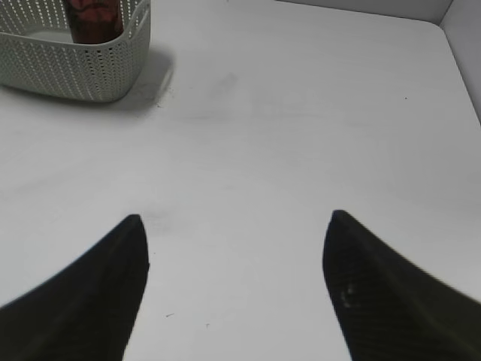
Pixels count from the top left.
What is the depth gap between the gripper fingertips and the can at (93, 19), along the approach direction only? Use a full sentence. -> In the gripper's forward direction, the gap from the tips to the can at (93, 19) measures 0.308m.
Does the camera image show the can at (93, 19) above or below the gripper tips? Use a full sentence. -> The can at (93, 19) appears above the gripper tips in the camera image.
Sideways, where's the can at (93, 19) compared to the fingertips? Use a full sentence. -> The off-center distance of the can at (93, 19) from the gripper centerline is 0.140m left.
